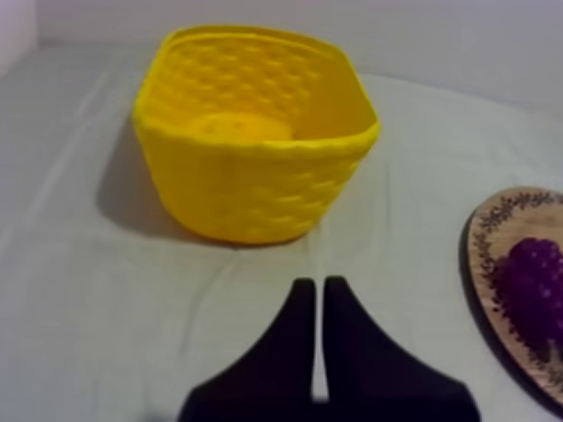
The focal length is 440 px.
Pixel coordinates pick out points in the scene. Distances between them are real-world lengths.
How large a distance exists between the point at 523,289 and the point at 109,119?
49.0 cm

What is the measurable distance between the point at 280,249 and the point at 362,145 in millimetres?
123

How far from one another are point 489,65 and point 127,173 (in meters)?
0.606

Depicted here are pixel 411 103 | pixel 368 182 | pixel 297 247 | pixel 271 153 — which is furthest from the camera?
pixel 411 103

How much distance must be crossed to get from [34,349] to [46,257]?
0.304 ft

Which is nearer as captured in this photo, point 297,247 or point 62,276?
point 62,276

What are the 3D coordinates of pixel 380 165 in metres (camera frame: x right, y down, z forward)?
(0.116, -0.054, 0.503)

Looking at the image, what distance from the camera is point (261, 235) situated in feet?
1.214

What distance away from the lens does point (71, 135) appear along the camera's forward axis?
1.546 feet

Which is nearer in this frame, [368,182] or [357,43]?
[368,182]

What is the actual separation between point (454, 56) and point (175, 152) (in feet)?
1.815

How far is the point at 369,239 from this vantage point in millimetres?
409

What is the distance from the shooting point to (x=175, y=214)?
1.217 feet

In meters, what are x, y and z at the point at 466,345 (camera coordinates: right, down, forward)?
(0.154, 0.113, 0.327)

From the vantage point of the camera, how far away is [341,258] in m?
0.387

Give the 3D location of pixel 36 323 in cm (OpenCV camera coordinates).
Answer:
(-19.0, 8.6, 28.8)

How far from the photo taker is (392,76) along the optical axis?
2.266 ft

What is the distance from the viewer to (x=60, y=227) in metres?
0.366

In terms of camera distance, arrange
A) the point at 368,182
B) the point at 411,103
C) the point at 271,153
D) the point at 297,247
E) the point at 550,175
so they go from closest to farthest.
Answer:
the point at 271,153, the point at 297,247, the point at 368,182, the point at 550,175, the point at 411,103

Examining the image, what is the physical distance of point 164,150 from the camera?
307mm

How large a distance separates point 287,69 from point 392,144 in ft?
0.551

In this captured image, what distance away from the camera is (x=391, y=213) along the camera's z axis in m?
0.441

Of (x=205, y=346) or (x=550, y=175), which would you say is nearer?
(x=205, y=346)
